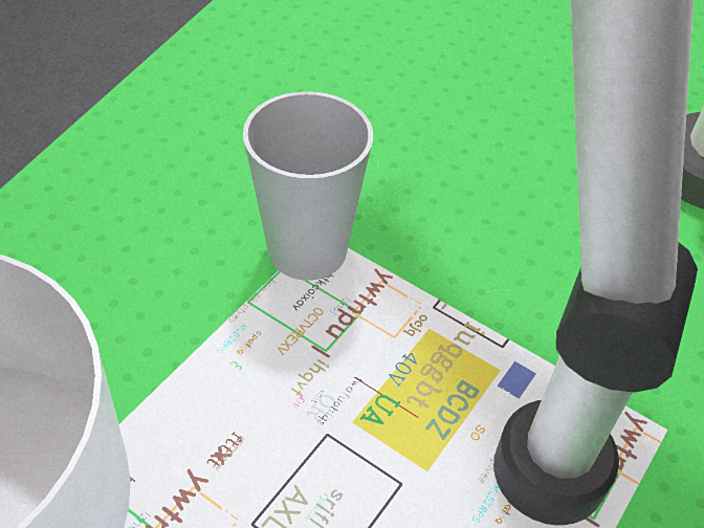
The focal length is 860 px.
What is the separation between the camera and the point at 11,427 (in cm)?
53.1

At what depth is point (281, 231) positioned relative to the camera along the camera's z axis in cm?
57.8

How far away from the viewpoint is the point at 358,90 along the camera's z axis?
0.765 meters

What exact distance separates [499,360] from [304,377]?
133mm

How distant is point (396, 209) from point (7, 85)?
1411mm

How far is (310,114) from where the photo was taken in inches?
23.16

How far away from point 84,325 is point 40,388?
0.127m

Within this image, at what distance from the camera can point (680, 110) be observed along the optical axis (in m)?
0.310

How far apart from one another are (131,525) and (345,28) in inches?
20.16

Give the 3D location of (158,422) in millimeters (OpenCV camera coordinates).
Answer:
(-121, 100, 542)

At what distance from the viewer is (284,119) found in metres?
0.586

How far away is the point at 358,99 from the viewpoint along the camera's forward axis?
2.484ft

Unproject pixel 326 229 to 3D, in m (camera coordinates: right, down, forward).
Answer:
(-0.017, -0.023, 0.574)

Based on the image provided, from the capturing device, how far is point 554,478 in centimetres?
49.0

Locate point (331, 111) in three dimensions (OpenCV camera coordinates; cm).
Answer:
(-1.4, -10.3, 58.3)

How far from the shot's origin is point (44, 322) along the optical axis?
0.504 meters

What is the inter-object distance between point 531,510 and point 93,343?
0.869 ft
